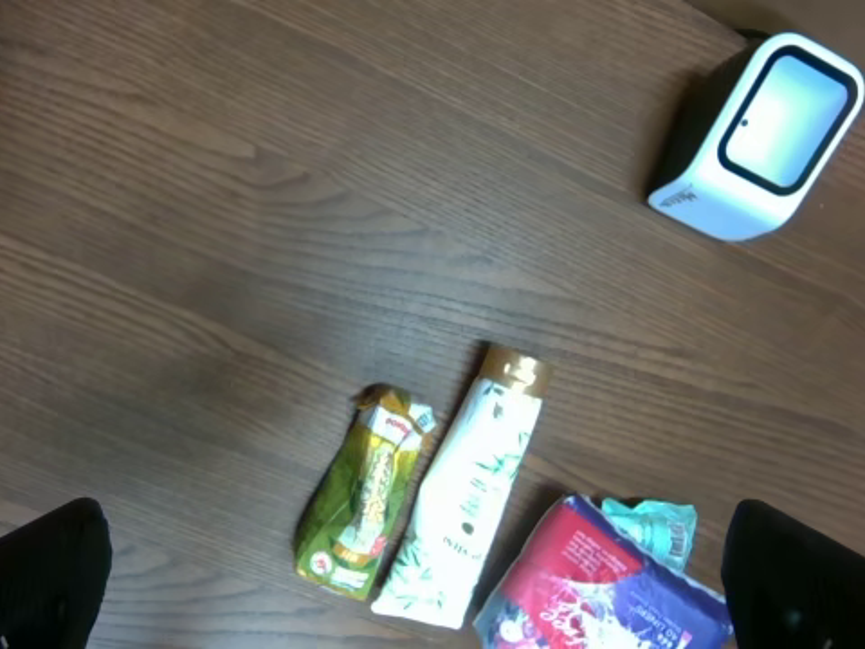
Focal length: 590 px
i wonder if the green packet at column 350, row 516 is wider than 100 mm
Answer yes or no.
No
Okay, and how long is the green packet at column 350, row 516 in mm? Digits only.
139
